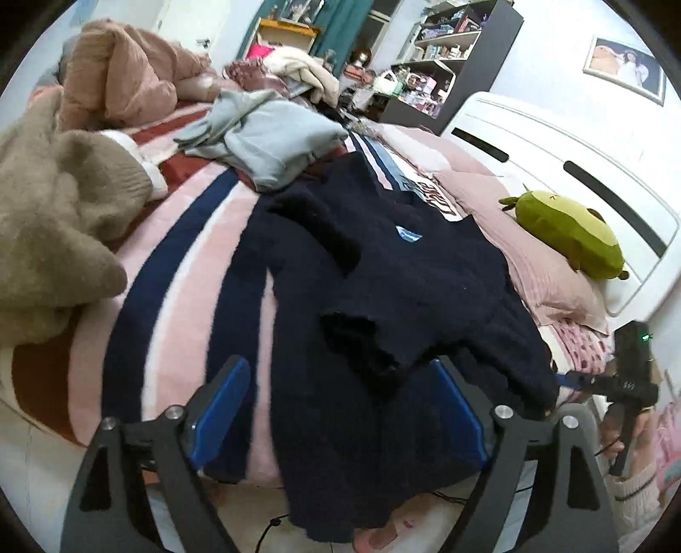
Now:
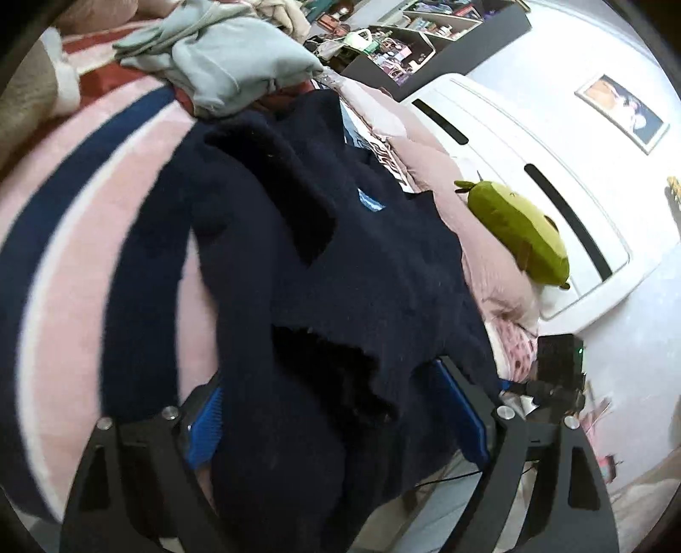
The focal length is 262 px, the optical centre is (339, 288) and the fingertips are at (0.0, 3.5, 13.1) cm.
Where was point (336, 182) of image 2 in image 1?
[362, 226]
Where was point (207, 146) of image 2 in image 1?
[269, 214]
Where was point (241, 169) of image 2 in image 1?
[295, 225]
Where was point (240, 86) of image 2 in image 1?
[285, 164]
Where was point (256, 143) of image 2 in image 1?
[299, 209]
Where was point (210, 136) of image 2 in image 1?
[269, 208]
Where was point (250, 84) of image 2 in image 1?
[293, 160]
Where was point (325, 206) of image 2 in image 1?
[355, 246]
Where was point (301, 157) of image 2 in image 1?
[335, 211]
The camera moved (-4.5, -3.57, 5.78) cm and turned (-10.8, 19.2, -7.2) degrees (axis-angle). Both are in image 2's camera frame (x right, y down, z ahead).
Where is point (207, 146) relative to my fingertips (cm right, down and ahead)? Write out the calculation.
Same point in image 1: (269, 214)
Lens distortion: too large to triangulate
Estimated depth ≈ 14.7 cm
Right of the camera ≈ -9.3 cm
Down from the camera ≈ -10.0 cm
Offset = (right, down, depth) − fingertips = (-9.3, -10.0, 14.7) − (0.0, 3.5, 13.1) = (-9.3, -13.5, 1.6) cm
Is that point where the fingertips would close? no
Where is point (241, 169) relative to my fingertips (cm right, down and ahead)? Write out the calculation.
Same point in image 1: (295, 225)
Lens distortion: too large to triangulate
Estimated depth ≈ 15.5 cm
Right of the camera ≈ -6.6 cm
Down from the camera ≈ -8.0 cm
Offset = (right, down, depth) − fingertips = (-6.6, -8.0, 15.5) − (0.0, 3.5, 13.1) = (-6.6, -11.5, 2.4) cm
Is that point where the fingertips would close? no
